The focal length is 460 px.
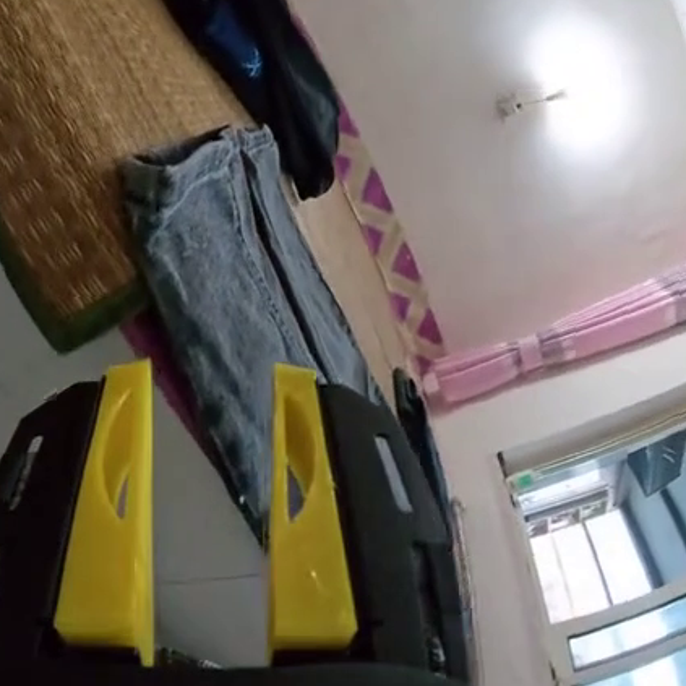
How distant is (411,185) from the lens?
90.55 inches

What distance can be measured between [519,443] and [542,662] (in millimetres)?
1041

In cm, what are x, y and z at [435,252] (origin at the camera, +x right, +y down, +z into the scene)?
(50.9, -48.5, 248.1)

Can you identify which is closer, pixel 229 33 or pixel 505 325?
pixel 229 33

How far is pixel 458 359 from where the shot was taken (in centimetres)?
254.2

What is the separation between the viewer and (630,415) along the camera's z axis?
2086 millimetres

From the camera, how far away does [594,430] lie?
6.966ft

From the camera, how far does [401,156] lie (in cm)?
222.1

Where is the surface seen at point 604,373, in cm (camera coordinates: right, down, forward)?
(140.4, 14.5, 229.8)

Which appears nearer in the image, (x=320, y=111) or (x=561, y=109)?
(x=320, y=111)

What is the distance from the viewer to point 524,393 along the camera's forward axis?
2.43 metres

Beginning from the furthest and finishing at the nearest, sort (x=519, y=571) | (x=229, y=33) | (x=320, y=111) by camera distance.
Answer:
(x=519, y=571) → (x=320, y=111) → (x=229, y=33)

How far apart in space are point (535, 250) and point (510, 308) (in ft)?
1.19

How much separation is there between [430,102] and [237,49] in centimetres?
191.8

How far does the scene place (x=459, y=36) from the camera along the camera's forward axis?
6.174 ft

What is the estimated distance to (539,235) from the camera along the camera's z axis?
240.4 cm

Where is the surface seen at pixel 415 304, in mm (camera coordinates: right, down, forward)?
(418, -220, 2630)

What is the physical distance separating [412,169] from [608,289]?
1.35 meters

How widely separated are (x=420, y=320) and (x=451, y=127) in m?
1.06

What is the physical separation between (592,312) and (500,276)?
0.56 m

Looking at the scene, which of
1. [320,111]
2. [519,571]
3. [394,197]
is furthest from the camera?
[394,197]

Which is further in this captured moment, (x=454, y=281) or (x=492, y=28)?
(x=454, y=281)

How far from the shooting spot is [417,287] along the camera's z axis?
2.58m
